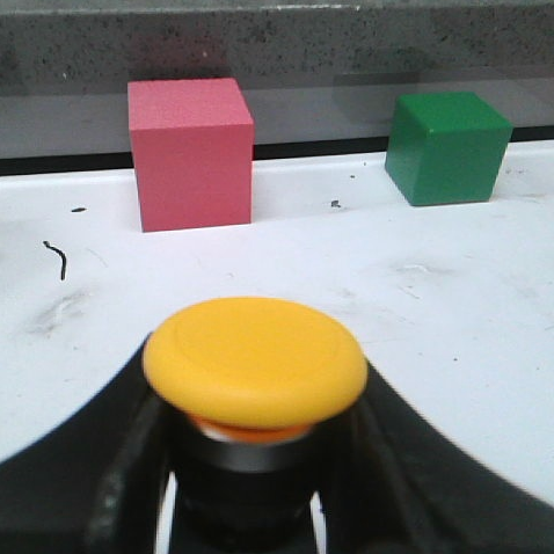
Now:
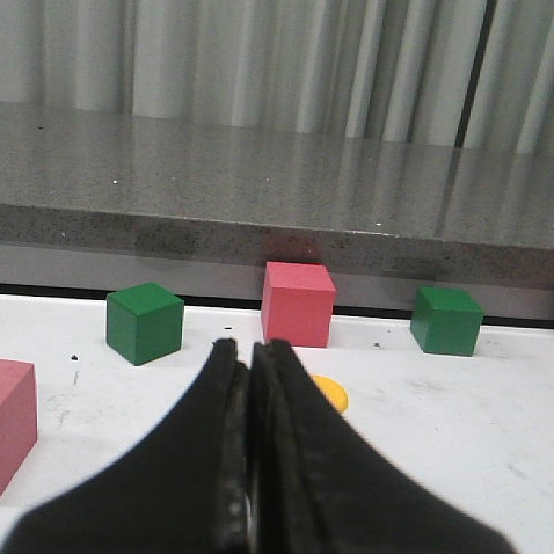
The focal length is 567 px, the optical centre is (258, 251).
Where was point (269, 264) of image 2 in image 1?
[131, 88]
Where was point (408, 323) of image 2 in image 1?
[382, 159]
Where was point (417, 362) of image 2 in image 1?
[404, 225]
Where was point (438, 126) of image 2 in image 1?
out of view
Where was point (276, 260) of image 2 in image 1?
[146, 77]
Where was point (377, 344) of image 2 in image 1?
[335, 203]
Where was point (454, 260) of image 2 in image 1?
[455, 40]
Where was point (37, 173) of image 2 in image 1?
out of view
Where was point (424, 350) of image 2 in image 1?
[413, 202]
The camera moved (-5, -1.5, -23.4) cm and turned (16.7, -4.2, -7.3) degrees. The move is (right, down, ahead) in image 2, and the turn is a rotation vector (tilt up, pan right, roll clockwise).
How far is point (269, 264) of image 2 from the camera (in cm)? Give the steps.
Match in image 1: (131, 88)
Lens distortion: small
Without the rotation = (131, 88) rotated by (-16.7, 4.2, 7.3) degrees = (189, 247)
Parallax in x = 189 - 269 = -80 px
Pixels from centre = 189 - 258 = -69 px
Depth = (focal length × move right - pixels from centre × move ahead) / parallax = (567 × (-5) - (-69) × (-23.4)) / (-80) = (-2835 - 1614.6) / (-80) = -4449.6 / (-80) = 55.6 cm
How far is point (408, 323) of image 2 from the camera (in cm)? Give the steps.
Match in image 1: (382, 159)
Lens distortion: small
Without the rotation = (382, 159) rotated by (-16.7, 4.2, 7.3) degrees = (427, 345)
Parallax in y = 345 - 323 = 22 px
Pixels from centre = 345 - 251 = 94 px
Depth = (focal length × move down - pixels from centre × move ahead) / parallax = (567 × (-1.5) - 94 × (-23.4)) / 22 = (-850.5 - (-2199.6)) / 22 = 1349.1 / 22 = 61.3 cm
